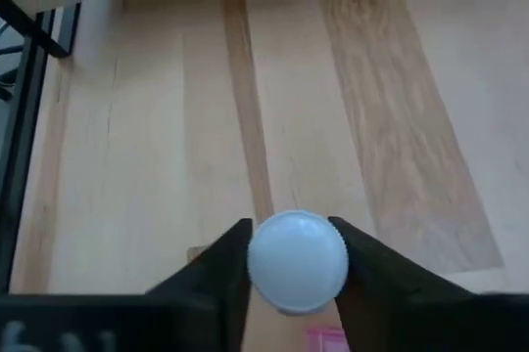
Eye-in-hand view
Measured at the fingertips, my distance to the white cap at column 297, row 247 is 3 centimetres.
